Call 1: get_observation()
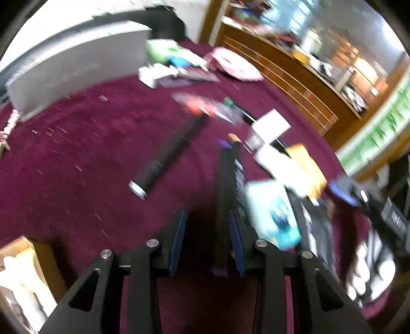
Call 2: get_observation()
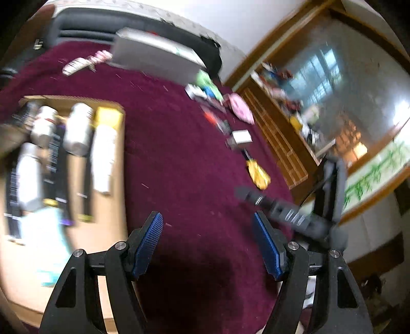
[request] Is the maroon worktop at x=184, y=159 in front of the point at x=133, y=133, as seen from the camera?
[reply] no
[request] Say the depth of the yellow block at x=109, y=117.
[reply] about 18.7 cm
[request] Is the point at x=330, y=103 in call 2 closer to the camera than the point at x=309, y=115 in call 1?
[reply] no
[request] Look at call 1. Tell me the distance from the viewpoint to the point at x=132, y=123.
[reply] about 18.9 cm
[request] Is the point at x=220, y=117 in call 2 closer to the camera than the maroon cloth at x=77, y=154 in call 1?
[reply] no
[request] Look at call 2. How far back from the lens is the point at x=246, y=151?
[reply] about 42.7 cm
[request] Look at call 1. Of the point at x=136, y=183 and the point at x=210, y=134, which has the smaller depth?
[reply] the point at x=136, y=183
